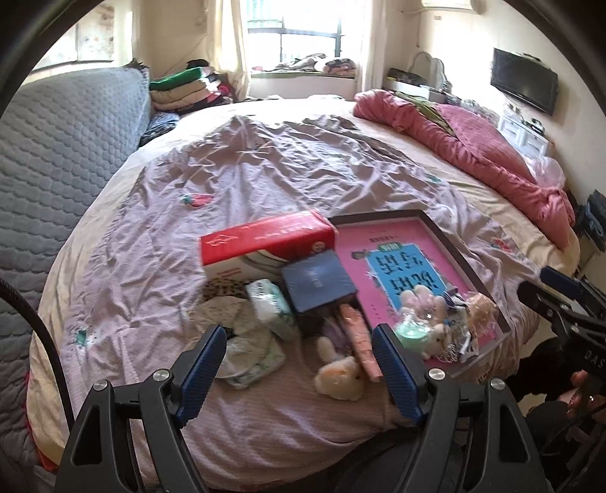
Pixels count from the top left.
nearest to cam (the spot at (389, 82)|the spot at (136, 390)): the spot at (136, 390)
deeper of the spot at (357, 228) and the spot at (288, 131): the spot at (288, 131)
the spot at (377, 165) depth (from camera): 0.626 meters
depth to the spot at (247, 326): 0.259 meters
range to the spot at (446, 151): 0.755 meters
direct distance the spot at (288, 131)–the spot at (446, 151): 0.668 meters
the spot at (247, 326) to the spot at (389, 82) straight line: 3.553 meters
